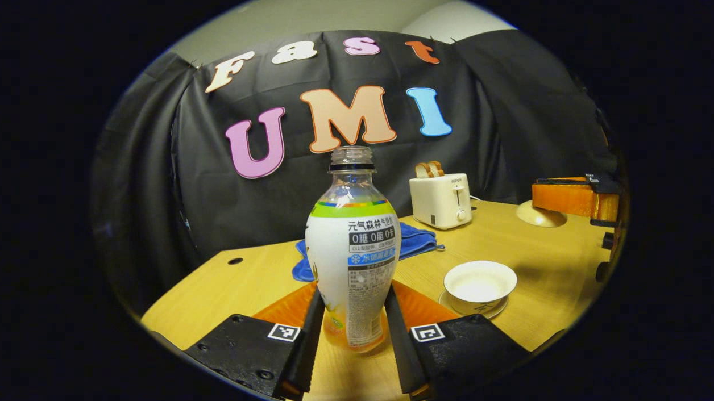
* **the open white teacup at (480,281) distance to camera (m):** 0.18
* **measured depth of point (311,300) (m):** 0.10
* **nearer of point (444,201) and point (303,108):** point (444,201)
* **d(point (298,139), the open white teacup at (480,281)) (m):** 0.71
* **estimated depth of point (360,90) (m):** 0.64
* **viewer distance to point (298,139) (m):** 0.63
